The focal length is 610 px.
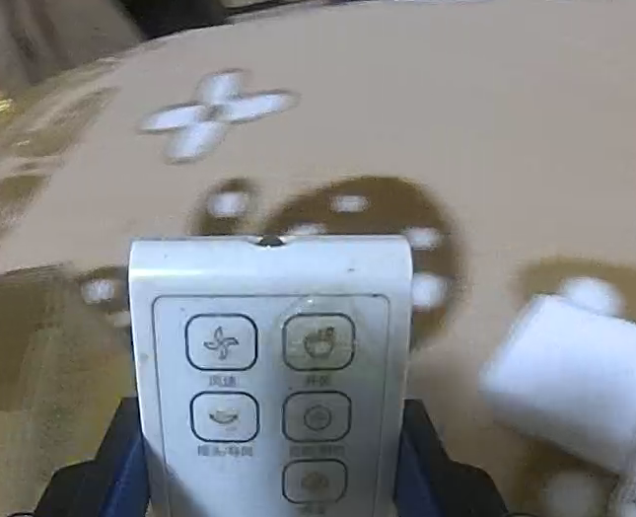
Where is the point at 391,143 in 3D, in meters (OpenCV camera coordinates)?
(0.042, -0.064, 0.338)

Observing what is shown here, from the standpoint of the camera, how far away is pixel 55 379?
17.6 cm

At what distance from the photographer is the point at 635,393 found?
186 mm

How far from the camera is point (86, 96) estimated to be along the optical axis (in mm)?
531

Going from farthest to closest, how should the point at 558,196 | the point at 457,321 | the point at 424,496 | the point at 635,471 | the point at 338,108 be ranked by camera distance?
the point at 338,108 > the point at 558,196 > the point at 457,321 > the point at 635,471 > the point at 424,496

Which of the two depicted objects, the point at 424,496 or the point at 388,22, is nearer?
the point at 424,496

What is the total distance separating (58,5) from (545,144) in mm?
1020

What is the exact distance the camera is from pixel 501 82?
347mm

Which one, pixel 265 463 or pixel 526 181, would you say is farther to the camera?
pixel 526 181

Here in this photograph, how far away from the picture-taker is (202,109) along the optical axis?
16.59 inches

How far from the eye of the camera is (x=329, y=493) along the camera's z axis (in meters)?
0.103

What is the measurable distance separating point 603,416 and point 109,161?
0.362 m

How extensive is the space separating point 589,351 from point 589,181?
112mm

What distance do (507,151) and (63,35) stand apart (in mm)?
1024

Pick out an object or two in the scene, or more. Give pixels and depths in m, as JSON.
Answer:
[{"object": "smooth Midea remote", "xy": [272, 442], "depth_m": 0.101}]

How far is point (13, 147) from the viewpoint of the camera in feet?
1.718

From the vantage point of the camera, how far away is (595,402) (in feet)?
0.619

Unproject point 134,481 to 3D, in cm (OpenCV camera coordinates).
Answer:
(-3.0, 3.7, 9.2)
